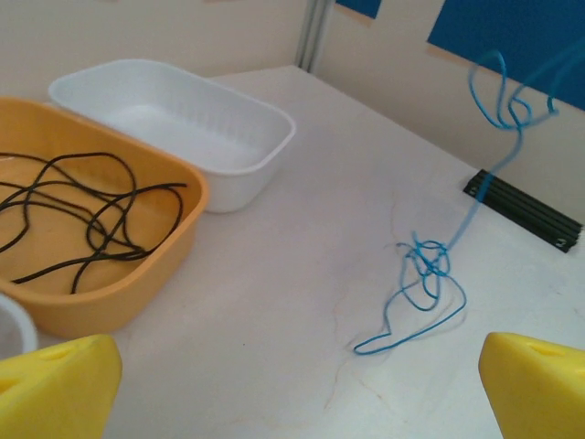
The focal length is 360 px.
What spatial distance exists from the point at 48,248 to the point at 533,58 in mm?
669

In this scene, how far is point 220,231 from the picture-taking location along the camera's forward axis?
0.353 metres

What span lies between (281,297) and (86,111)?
1.037ft

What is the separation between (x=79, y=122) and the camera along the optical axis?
12.84 inches

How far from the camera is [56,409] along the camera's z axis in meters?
0.072

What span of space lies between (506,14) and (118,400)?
0.683 metres

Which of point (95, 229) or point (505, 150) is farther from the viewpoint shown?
point (505, 150)

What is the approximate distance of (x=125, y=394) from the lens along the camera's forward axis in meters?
0.229

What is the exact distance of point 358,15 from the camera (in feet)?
2.248

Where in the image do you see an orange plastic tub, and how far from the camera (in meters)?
[127, 293], 0.226 meters

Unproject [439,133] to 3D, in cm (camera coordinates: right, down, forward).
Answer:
(27.4, -15.9, 67.1)

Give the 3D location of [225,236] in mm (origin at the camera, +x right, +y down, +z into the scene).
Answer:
(-66, 17, 350)

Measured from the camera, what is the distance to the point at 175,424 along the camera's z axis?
22.3 cm

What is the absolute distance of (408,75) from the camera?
66.7 cm

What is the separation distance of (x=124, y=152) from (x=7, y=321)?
7.01 inches

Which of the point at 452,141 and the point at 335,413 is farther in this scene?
the point at 452,141

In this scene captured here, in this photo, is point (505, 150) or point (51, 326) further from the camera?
point (505, 150)

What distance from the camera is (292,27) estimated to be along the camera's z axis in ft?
2.362
